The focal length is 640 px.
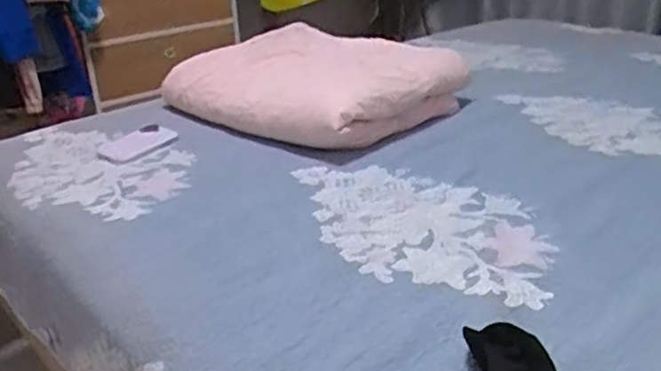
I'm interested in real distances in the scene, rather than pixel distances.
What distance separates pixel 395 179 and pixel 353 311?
0.346m

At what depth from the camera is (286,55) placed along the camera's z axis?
1.252 m

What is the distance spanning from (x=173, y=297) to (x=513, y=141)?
0.694 meters

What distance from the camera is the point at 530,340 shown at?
1.927 feet

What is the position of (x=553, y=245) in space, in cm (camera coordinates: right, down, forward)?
(28.3, 7.6, 81.4)

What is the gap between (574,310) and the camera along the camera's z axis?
27.18 inches

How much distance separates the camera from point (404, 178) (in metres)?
1.014

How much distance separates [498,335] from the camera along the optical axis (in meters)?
0.601

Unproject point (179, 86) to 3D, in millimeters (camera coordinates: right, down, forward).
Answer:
(-286, -187, 1215)

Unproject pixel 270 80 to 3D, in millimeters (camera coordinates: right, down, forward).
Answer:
(-113, -198, 1206)

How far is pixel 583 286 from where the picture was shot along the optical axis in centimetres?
72.8

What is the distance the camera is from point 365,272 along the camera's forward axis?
2.556 ft

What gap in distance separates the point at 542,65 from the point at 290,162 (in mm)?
850

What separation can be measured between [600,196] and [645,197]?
0.208ft

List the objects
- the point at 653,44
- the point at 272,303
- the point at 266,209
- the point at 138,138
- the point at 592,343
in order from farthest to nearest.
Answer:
the point at 653,44 → the point at 138,138 → the point at 266,209 → the point at 272,303 → the point at 592,343

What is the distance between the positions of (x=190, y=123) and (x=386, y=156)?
0.368m

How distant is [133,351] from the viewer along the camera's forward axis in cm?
70.4

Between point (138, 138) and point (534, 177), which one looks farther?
point (138, 138)

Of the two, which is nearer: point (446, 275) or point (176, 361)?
point (176, 361)

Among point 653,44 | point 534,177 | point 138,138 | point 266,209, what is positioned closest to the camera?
point 266,209

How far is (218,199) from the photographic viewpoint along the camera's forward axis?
3.016 feet

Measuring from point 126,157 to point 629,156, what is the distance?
0.841 metres

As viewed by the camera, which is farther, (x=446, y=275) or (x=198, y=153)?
(x=198, y=153)
